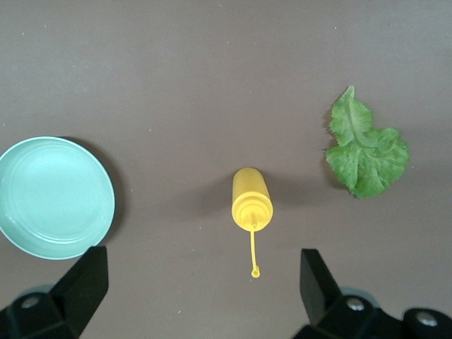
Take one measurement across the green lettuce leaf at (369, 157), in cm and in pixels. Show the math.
Physical size ≈ 13.9 cm
Edge pixels: (332, 119), (393, 181)
Size in pixels = √((393 − 332)² + (181 − 119)²) = 87 px
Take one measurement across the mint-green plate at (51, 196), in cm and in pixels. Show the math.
Physical size ≈ 19.8 cm
Edge pixels: (51, 137), (51, 258)
Size in pixels = 258 − 137 = 121 px
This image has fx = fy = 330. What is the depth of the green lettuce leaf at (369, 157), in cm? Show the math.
Depth = focal length × physical size / size in pixels = 330 × 13.9 / 87 = 52.7 cm
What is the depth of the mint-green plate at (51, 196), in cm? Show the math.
Depth = focal length × physical size / size in pixels = 330 × 19.8 / 121 = 54.0 cm
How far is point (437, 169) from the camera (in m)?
0.513
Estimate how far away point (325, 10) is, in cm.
48.2
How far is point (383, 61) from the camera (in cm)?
49.1
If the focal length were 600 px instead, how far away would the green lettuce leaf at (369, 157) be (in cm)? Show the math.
Depth = focal length × physical size / size in pixels = 600 × 13.9 / 87 = 95.9 cm
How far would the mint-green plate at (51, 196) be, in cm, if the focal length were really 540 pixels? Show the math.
Depth = focal length × physical size / size in pixels = 540 × 19.8 / 121 = 88.4 cm
